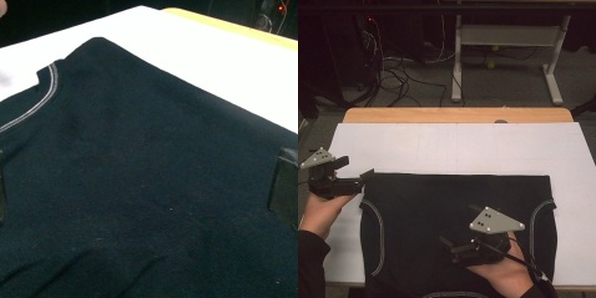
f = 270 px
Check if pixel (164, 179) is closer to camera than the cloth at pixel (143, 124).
Yep.
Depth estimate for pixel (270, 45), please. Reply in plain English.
Pixel (270, 45) lies at roughly 431 mm from the camera.
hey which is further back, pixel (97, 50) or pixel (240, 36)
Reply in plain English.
Given pixel (97, 50) and pixel (240, 36), the farther one from the lens is pixel (240, 36).
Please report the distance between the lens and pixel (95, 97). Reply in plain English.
Measured from the camera, pixel (95, 97) is 286 mm away.
